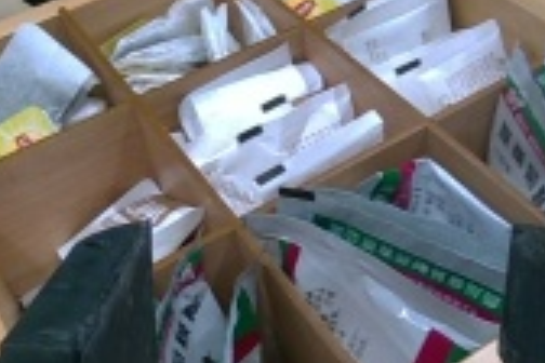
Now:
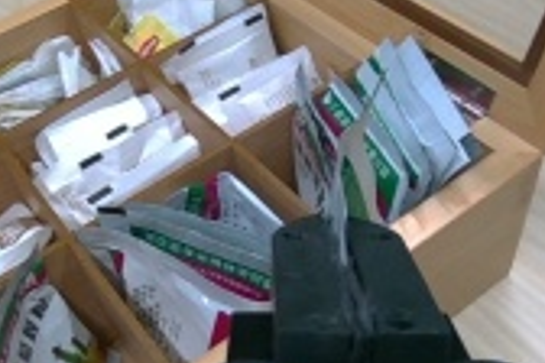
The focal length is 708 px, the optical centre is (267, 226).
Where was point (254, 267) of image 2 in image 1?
[474, 277]
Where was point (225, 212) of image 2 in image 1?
[414, 206]
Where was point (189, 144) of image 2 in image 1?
[373, 122]
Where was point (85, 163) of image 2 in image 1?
[243, 137]
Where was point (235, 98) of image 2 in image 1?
[413, 74]
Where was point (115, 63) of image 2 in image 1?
[267, 25]
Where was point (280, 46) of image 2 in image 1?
[458, 20]
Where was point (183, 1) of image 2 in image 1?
out of view
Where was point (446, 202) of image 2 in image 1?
out of view
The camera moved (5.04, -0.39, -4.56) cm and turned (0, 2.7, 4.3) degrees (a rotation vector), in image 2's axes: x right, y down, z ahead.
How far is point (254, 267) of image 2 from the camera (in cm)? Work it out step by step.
Match in image 1: (474, 277)
Lens distortion: small
Without the rotation = (474, 277) rotated by (0, -2.7, -4.3) degrees = (441, 262)
Parallax in x = 441 - 254 = 187 px
Pixels from centre = 441 - 267 = 174 px
Depth = (focal length · move right - pixels from centre · move ahead) / parallax = (708 · 5.04 - 174 · (-4.56)) / 187 = (3568.32 - (-793.44)) / 187 = 4361.76 / 187 = 23.3 cm
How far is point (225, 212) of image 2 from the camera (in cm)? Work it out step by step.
Match in image 1: (414, 206)
Lens distortion: small
Without the rotation = (414, 206) rotated by (0, -2.7, -4.3) degrees = (378, 197)
Parallax in x = 378 - 225 = 153 px
Pixels from centre = 378 - 267 = 111 px
Depth = (focal length · move right - pixels from centre · move ahead) / parallax = (708 · 5.04 - 111 · (-4.56)) / 153 = (3568.32 - (-506.16)) / 153 = 4074.48 / 153 = 26.6 cm
